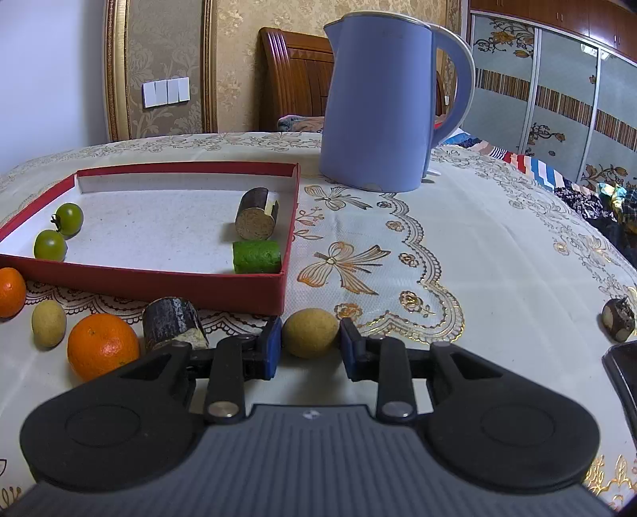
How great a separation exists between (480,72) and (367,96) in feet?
11.465

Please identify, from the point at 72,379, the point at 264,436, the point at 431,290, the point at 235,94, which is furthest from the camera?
the point at 235,94

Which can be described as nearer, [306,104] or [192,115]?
[192,115]

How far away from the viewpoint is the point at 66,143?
27.99 inches

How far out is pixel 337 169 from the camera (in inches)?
14.61

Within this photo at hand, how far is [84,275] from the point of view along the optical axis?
16.3cm

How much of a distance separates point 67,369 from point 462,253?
325 mm

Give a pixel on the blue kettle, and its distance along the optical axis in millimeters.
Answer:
(378, 107), 316 millimeters

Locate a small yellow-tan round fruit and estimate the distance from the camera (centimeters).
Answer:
(309, 332), 12.9 centimeters

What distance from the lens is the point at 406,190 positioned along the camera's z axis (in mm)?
368

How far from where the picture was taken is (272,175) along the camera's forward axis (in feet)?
1.049

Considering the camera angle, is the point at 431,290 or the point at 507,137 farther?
the point at 507,137

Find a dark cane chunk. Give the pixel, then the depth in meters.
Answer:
(171, 324), 0.133 meters

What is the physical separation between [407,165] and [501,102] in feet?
11.054

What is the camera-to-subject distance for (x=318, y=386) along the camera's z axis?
142mm

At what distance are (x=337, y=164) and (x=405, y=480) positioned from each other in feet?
1.200

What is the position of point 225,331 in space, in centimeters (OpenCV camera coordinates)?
(-5.1, 4.8, 17.0)

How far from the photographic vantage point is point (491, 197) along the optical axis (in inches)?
15.08

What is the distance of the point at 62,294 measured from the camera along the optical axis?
174 millimetres

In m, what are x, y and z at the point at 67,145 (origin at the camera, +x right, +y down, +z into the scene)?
(-0.836, -0.368, 0.720)
